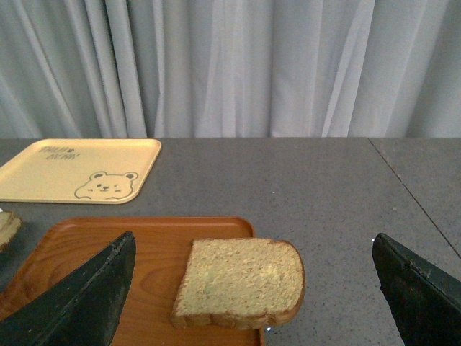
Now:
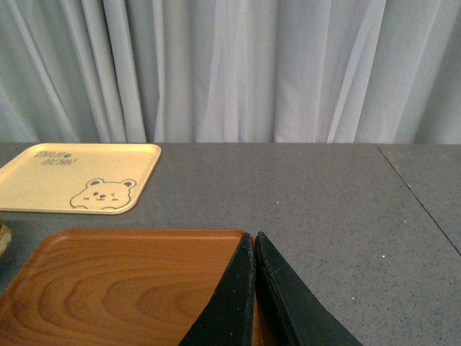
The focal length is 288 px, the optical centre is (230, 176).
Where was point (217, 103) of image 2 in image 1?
[216, 99]
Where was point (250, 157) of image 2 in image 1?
[247, 151]
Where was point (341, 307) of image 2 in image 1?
[332, 285]
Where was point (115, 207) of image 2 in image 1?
[118, 198]
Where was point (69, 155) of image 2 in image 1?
[72, 150]
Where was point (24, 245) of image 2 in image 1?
[32, 232]
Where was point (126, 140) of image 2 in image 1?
[127, 136]
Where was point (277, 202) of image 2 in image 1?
[273, 192]
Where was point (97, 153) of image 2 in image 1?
[99, 148]
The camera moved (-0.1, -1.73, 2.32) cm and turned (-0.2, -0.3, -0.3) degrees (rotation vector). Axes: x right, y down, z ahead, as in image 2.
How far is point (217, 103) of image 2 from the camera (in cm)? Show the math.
Same point in image 1: (216, 99)
Lens distortion: small
With the camera's turn undone = (216, 99) rotated by (0.2, 0.3, 0.3) degrees = (218, 98)
Parallax in y = 98 − 103 = -5 px, too small to triangulate
Estimated depth ≈ 60.8 cm
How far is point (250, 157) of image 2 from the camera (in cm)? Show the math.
Same point in image 1: (247, 151)
Lens distortion: small
With the camera's turn undone = (247, 151) rotated by (0.2, 0.3, 0.3) degrees = (249, 150)
Parallax in y = 150 − 157 = -7 px, too small to triangulate
Estimated depth ≈ 61.8 cm
